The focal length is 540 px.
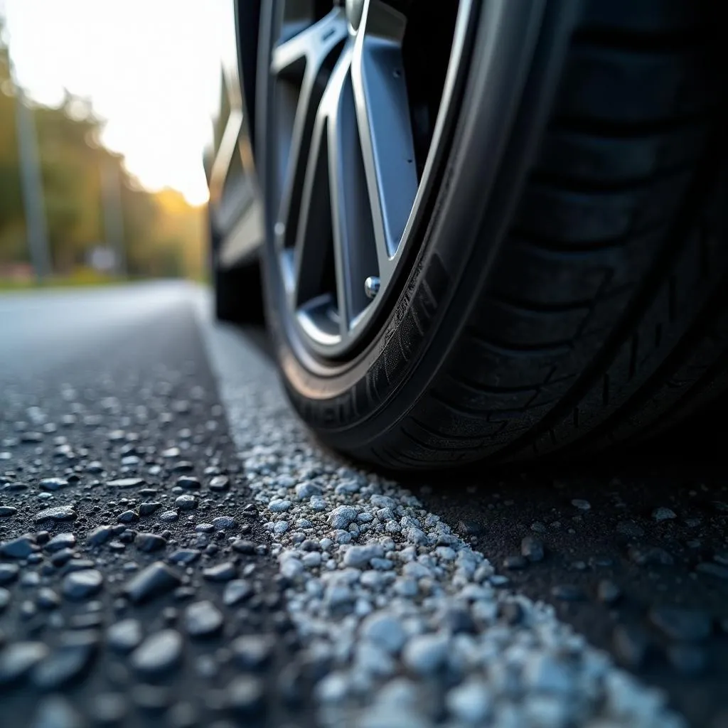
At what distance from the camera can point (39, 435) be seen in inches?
61.7

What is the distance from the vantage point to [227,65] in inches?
87.8

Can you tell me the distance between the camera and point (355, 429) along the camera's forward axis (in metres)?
1.10

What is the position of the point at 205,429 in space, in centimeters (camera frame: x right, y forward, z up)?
(-48, 163, -20)

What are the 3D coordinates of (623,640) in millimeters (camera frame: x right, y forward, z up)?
(318, 661, -340)

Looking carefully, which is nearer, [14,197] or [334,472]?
[334,472]

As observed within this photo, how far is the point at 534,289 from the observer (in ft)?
2.23

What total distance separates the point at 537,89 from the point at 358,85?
611 millimetres

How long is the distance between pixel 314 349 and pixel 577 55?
894 millimetres

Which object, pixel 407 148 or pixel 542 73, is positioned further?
pixel 407 148

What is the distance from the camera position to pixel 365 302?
1205 millimetres

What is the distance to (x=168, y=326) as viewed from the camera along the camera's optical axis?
4965 mm

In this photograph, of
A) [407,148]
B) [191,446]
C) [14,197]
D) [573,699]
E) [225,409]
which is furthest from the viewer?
[14,197]

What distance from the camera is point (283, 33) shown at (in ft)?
5.08

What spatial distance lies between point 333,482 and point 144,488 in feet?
1.33

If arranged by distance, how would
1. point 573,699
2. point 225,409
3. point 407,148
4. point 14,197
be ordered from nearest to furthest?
point 573,699 < point 407,148 < point 225,409 < point 14,197

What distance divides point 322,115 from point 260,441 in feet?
2.82

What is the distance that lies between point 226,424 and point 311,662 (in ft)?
3.65

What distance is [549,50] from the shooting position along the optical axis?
0.59 metres

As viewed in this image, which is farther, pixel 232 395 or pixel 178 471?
pixel 232 395

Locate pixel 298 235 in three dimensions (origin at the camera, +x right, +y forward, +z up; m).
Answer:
(-0.18, 1.48, 0.35)

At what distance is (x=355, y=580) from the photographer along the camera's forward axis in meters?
0.81

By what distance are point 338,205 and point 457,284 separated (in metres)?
0.58
